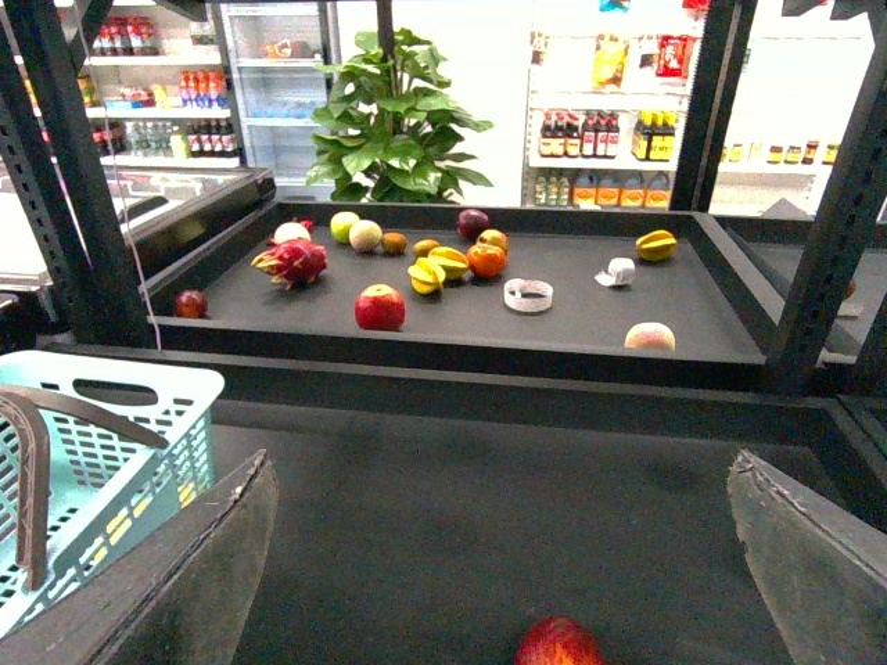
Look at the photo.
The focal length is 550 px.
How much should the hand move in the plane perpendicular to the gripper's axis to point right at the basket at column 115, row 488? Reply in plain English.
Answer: Translate 27.1 cm left and 25.2 cm down.
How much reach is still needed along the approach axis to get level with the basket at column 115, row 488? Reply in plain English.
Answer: Approx. 24.2 cm.
